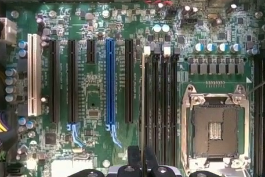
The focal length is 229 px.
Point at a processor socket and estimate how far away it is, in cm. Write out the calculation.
Location: (215, 131)
Opposite edges: (182, 131), (249, 131)
Size in pixels = 249 - 182 = 67 px
Real size ≈ 7.5 cm
Depth = focal length × real size / size in pixels = 229 × 7.5 / 67 = 25.6 cm
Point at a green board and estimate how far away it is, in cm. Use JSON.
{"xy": [86, 104], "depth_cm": 24.9}
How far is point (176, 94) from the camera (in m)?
0.246
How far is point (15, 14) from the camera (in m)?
0.245
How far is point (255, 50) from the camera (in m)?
0.243
